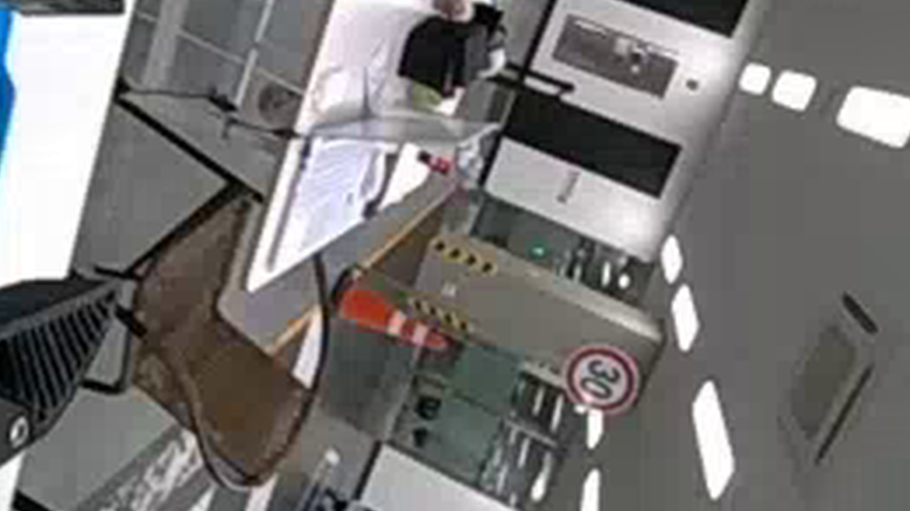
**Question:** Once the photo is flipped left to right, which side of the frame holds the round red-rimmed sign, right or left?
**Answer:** Left

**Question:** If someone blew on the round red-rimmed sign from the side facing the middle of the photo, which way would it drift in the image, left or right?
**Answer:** Right

